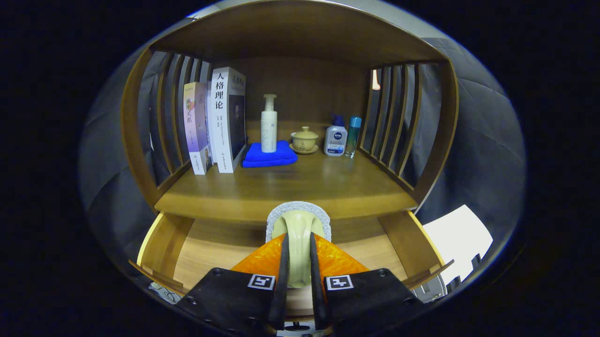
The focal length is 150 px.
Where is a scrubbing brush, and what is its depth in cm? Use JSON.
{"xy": [298, 224], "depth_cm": 14.6}
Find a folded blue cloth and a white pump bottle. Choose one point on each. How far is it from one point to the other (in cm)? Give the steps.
Folded blue cloth: pixel (270, 157), depth ≈ 36.6 cm
White pump bottle: pixel (268, 124), depth ≈ 36.8 cm
Offset across the image ≈ 10.0 cm
Depth offset = 36.8 − 36.6 = 0.2 cm
Straight-line distance = √(offset across the image² + depth offset²) = √(10.0² + 0.2²) = 10.0 cm
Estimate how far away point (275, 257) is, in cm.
9.7
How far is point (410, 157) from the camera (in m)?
0.298
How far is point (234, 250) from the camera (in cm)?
26.0
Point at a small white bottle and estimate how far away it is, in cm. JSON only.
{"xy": [335, 137], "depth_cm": 42.0}
